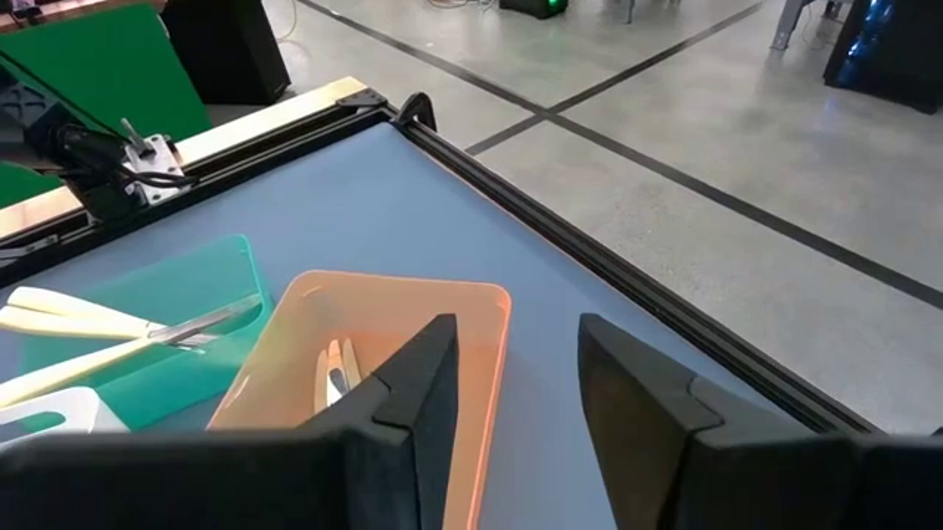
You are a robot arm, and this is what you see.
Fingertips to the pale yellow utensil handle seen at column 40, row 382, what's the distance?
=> That's about 0.388 m.
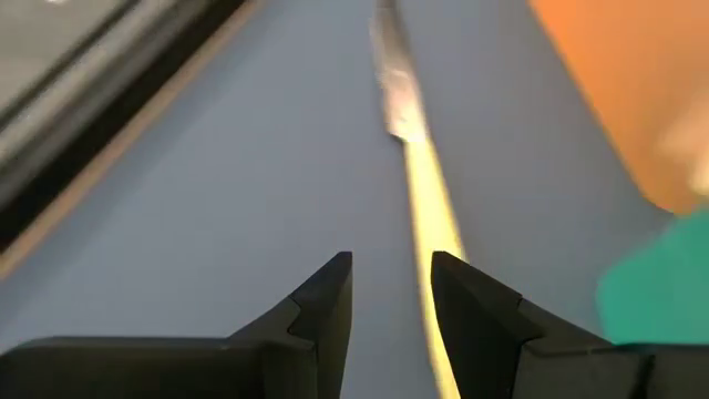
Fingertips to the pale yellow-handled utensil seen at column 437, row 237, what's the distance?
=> That's about 0.052 m.
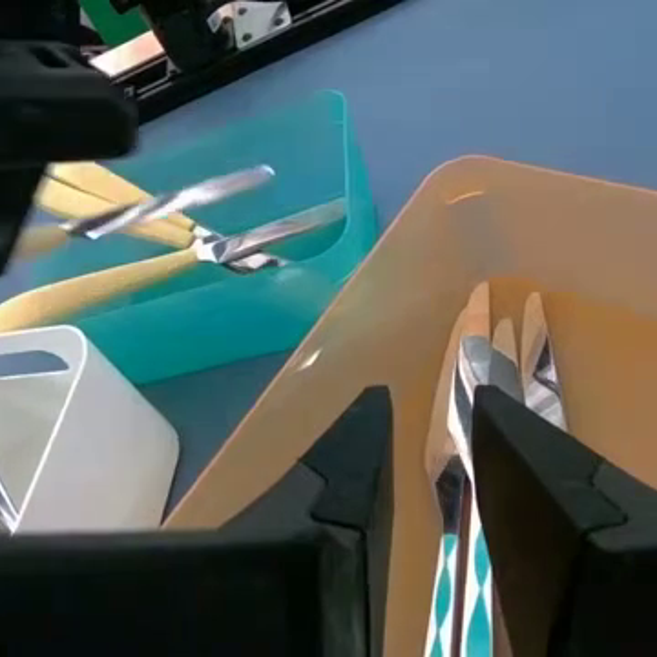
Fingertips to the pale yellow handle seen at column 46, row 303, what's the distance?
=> That's about 0.237 m.
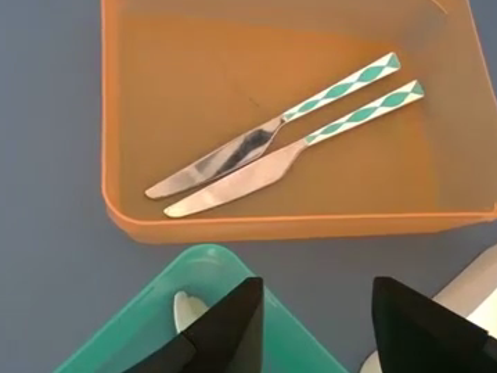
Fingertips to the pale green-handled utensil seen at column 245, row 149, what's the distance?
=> That's about 0.209 m.
